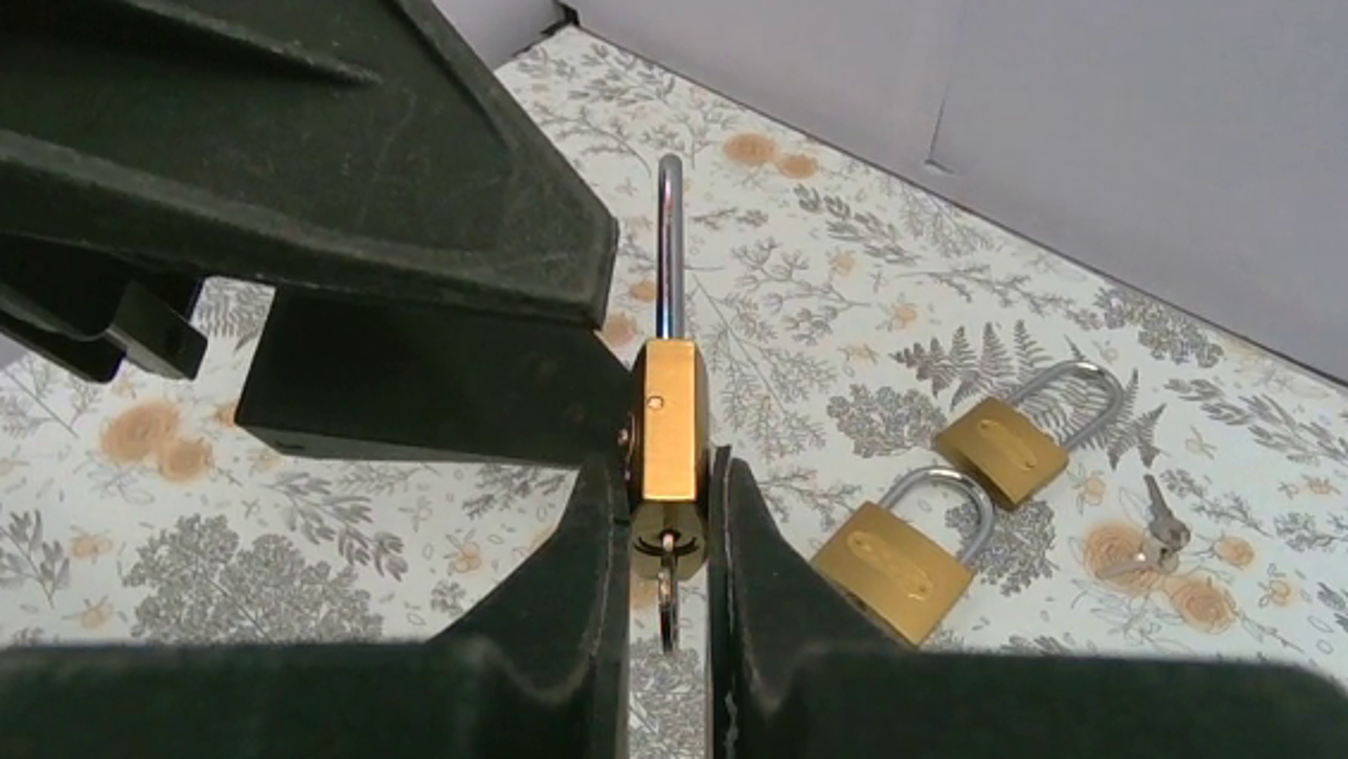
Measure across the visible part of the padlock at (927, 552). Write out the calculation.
Physical size: about 6.3 cm
Edge pixels: (871, 503), (968, 588)
Size in the image = sqrt((968 - 871)^2 + (588 - 503)^2) = 129 px
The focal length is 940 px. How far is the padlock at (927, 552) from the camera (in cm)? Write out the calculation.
Distance = focal length * physical size / size in the image = 940 * 6.3 / 129 = 45.9 cm
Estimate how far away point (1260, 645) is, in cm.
44.6
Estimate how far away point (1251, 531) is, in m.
0.485
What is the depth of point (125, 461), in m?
0.547
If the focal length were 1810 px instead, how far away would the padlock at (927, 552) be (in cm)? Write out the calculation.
Distance = focal length * physical size / size in the image = 1810 * 6.3 / 129 = 88.4 cm
